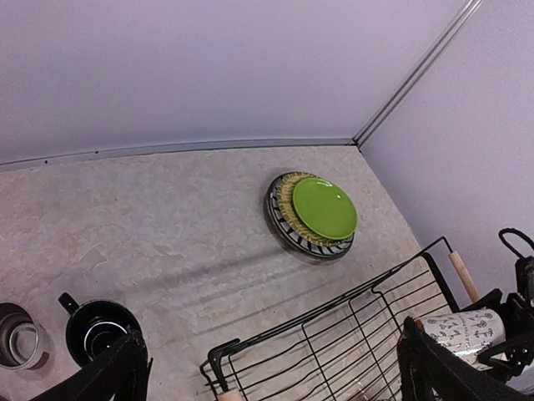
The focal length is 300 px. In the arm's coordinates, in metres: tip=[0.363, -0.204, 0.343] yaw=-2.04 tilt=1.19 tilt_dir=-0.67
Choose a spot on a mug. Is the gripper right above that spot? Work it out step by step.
Mug: pixel (97, 323)
Where the gripper would land: (166, 383)
Error right in the picture ≈ -0.100 m
Error up in the picture ≈ 0.058 m
Picture right, in the arm's axes = (cos(yaw), sin(yaw)) = (cos(-2.04), sin(-2.04)) = (-0.452, -0.892)
Picture up, in the arm's axes = (-sin(yaw), cos(yaw)) = (0.892, -0.452)
Move = error right · picture right + error up · picture up = -0.100 · (-0.452, -0.892) + 0.058 · (0.892, -0.452) = (0.097, 0.063) m
Goal = tip + move = (0.363, -0.204) + (0.097, 0.063) = (0.460, -0.141) m
Distance to move = √(0.097² + 0.063²) = 0.116 m
Lined up (within 0.02 m)? 0.116 ≥ 0.02, so no
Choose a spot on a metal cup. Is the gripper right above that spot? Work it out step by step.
Metal cup: pixel (28, 333)
Where the gripper would land: (166, 383)
Error right in the picture ≈ -0.201 m
Error up in the picture ≈ 0.023 m
Picture right, in the arm's axes = (cos(yaw), sin(yaw)) = (cos(-2.04), sin(-2.04)) = (-0.452, -0.892)
Picture up, in the arm's axes = (-sin(yaw), cos(yaw)) = (0.892, -0.452)
Move = error right · picture right + error up · picture up = -0.201 · (-0.452, -0.892) + 0.023 · (0.892, -0.452) = (0.111, 0.169) m
Goal = tip + move = (0.363, -0.204) + (0.111, 0.169) = (0.474, -0.035) m
Distance to move = √(0.111² + 0.169²) = 0.202 m
Lined up (within 0.02 m)? 0.202 ≥ 0.02, so no
